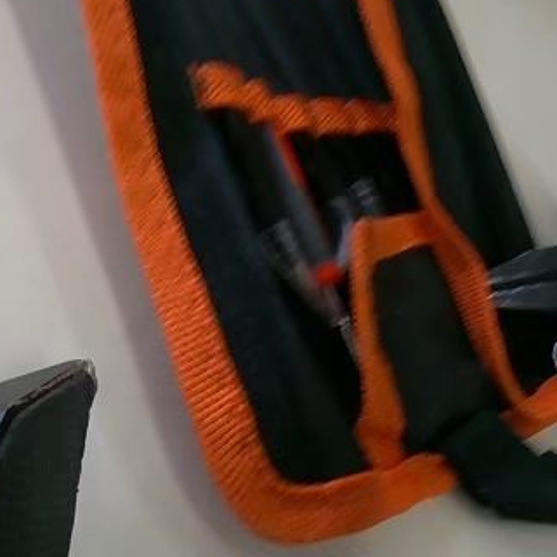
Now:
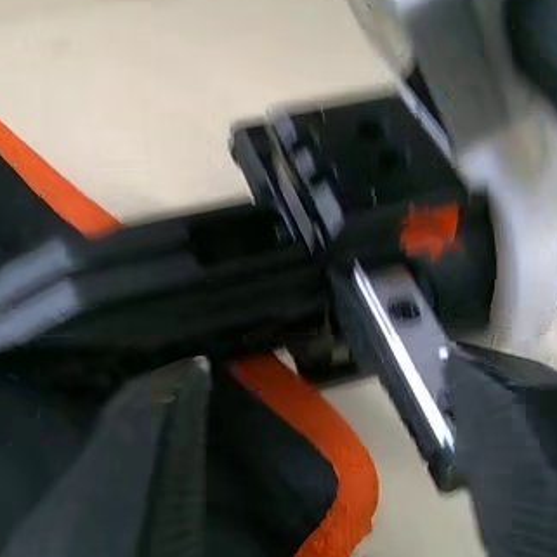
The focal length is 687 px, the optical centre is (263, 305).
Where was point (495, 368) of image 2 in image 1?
on the gripper
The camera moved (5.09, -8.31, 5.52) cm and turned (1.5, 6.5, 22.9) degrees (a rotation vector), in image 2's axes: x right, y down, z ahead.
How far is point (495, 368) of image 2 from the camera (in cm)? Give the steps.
Match in image 1: it moves with the camera, so can't triangulate
Depth by eye ≈ 8.3 cm
